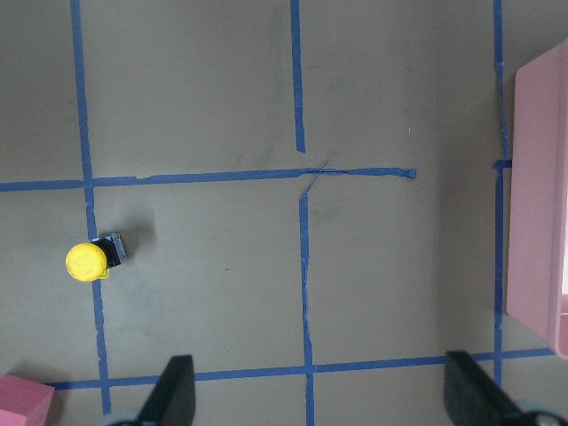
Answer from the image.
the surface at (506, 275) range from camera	50.3 cm
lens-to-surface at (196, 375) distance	49.3 cm
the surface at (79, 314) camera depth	47.9 cm
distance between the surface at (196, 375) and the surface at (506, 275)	39.5 cm
